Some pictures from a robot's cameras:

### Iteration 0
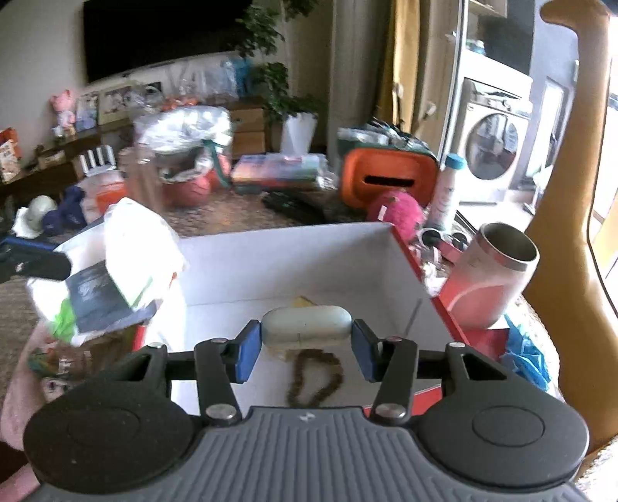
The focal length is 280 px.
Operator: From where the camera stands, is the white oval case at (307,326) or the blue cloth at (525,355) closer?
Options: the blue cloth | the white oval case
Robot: the white oval case
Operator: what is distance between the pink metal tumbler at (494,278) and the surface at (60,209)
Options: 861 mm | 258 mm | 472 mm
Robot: 861 mm
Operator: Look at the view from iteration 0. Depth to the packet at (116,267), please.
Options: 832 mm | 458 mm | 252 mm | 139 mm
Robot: 139 mm
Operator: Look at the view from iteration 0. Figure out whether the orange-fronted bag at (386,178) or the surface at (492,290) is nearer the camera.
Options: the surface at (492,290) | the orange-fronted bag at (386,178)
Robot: the surface at (492,290)

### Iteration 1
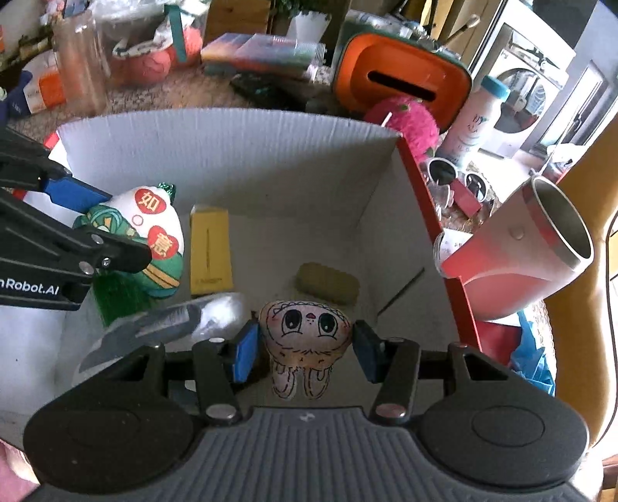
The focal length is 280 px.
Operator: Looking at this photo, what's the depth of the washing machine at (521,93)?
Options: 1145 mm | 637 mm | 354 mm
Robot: 1145 mm
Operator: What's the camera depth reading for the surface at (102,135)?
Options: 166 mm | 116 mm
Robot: 166 mm
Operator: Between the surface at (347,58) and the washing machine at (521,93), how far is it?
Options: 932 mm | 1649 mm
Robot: 1649 mm
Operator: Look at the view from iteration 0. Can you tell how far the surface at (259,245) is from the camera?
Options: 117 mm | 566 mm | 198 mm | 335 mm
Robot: 335 mm
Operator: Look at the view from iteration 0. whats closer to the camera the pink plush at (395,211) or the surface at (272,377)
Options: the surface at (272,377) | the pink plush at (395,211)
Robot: the surface at (272,377)

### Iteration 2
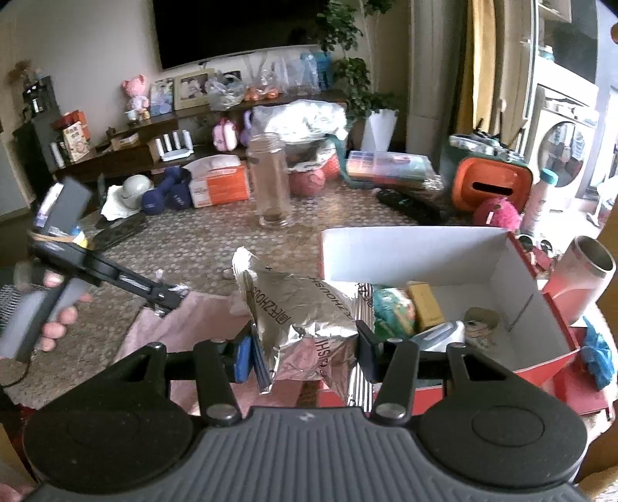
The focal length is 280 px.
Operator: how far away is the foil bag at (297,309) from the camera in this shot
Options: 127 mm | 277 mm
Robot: 127 mm
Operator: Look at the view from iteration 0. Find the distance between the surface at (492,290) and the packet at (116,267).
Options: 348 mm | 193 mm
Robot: 348 mm
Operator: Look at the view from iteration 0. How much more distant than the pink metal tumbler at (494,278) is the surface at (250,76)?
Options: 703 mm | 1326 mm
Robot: 1326 mm

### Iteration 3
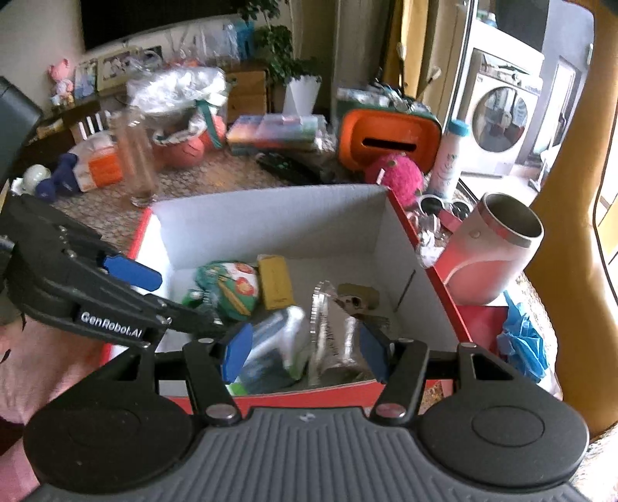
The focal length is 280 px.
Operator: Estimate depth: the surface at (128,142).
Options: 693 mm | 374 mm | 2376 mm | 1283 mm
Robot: 374 mm
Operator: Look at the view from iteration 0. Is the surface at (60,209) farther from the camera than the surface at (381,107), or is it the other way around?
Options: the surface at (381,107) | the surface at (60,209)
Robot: the surface at (381,107)
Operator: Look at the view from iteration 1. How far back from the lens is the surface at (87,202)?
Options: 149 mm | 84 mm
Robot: 149 mm

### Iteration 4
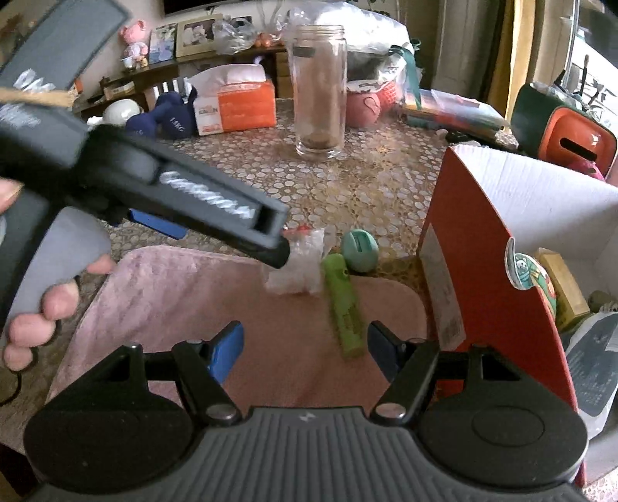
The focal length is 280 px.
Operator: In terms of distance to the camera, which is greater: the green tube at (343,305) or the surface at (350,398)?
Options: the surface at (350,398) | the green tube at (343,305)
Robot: the green tube at (343,305)
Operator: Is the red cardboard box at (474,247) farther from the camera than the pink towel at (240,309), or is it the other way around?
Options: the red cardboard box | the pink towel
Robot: the pink towel
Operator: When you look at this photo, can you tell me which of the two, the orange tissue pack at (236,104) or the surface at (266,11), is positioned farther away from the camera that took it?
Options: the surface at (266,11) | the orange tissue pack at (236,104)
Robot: the surface at (266,11)
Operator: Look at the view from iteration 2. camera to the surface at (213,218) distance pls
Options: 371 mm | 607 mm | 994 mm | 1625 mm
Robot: 607 mm
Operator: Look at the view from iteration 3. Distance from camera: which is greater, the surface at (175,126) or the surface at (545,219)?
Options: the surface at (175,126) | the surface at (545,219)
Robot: the surface at (545,219)
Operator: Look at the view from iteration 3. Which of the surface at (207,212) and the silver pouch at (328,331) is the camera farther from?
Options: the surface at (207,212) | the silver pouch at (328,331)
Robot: the surface at (207,212)
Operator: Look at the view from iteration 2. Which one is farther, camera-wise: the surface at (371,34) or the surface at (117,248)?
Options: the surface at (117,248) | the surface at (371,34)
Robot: the surface at (371,34)
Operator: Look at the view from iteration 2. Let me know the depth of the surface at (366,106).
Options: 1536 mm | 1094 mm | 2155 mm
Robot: 1536 mm
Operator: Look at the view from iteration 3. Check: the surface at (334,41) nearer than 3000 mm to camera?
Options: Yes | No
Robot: Yes
